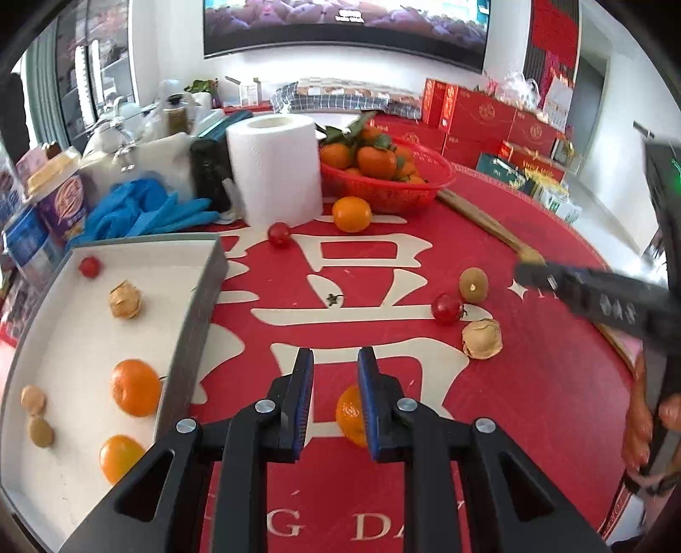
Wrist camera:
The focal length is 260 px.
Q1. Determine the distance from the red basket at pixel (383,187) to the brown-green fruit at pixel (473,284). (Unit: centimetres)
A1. 11.3 cm

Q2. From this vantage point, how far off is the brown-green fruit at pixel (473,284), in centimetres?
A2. 18.4 cm

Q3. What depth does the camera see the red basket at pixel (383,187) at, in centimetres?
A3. 21.6 cm

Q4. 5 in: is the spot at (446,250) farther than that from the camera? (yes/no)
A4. yes

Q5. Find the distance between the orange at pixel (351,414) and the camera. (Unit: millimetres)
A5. 111 mm

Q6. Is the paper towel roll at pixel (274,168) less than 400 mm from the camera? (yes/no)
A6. yes

